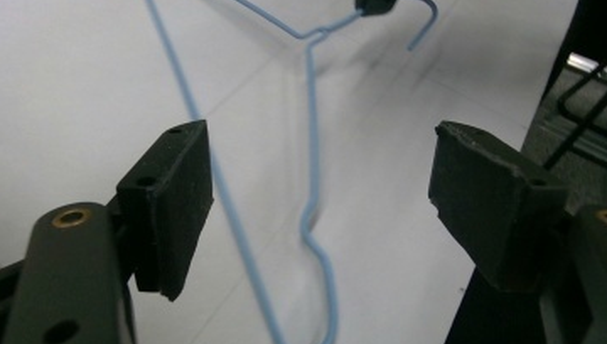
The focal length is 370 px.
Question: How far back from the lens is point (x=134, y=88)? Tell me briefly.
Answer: The camera sees point (x=134, y=88) at a depth of 26.4 cm.

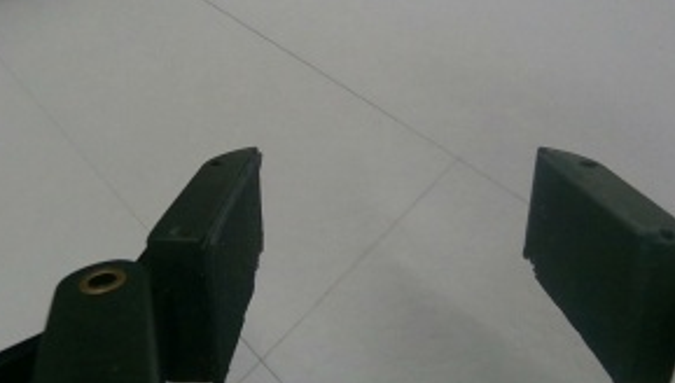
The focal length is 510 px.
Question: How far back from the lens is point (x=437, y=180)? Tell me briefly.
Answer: The camera sees point (x=437, y=180) at a depth of 17.4 cm.

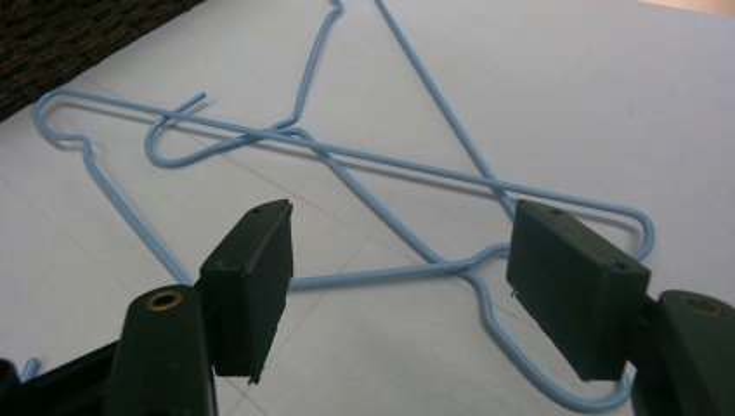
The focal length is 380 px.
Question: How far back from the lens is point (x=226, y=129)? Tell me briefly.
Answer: The camera sees point (x=226, y=129) at a depth of 25.0 cm.

